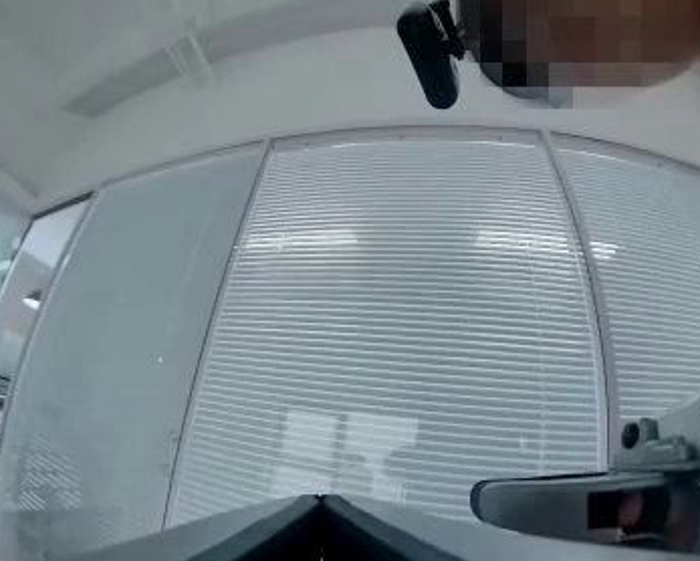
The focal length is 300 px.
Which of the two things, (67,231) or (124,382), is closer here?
(124,382)

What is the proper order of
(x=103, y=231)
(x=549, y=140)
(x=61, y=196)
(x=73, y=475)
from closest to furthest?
(x=73, y=475)
(x=549, y=140)
(x=103, y=231)
(x=61, y=196)

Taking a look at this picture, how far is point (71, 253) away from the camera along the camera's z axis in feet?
4.09

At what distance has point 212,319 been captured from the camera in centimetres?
87.6

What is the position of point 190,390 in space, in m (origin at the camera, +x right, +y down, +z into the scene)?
(-0.460, 0.305, 0.760)

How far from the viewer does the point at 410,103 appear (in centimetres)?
124.4

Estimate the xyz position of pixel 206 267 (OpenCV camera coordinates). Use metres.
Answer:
(-0.490, -0.059, 0.992)

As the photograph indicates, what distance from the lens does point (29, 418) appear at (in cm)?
77.5

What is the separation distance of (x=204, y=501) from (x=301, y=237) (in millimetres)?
835

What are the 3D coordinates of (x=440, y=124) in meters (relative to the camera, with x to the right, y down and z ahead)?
(0.354, -0.612, 1.164)

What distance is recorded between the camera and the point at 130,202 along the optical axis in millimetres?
1323

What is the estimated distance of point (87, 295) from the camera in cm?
105.4

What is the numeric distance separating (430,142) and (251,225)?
730mm

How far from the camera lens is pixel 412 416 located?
65.3 centimetres

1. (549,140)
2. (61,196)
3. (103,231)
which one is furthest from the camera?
(61,196)

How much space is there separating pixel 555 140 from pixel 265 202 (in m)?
1.11

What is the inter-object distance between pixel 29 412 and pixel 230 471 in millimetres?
1072

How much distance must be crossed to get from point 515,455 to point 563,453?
121 millimetres

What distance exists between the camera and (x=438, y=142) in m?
1.14

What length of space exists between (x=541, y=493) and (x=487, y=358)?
631 millimetres

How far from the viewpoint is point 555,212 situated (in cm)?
90.2

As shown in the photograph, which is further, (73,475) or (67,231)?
(67,231)

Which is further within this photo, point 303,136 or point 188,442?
point 303,136
